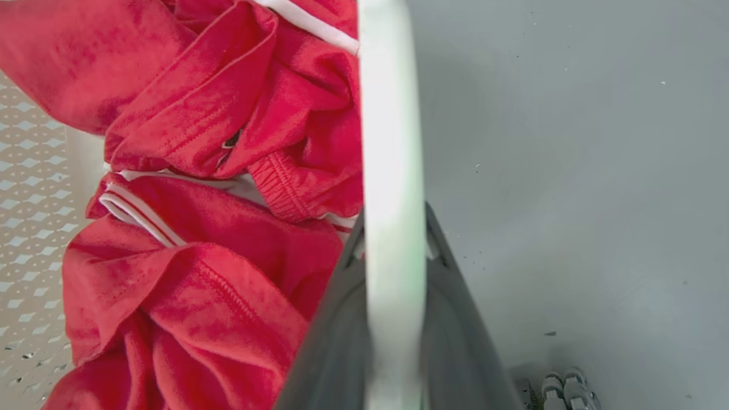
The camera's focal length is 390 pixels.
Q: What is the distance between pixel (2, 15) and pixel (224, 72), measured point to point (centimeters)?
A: 10.3 cm.
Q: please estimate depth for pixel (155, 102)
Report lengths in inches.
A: 7.2 in.
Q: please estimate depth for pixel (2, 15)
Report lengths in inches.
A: 6.9 in.
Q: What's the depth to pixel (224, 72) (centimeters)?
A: 18.1 cm.
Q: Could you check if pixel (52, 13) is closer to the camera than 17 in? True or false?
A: True.
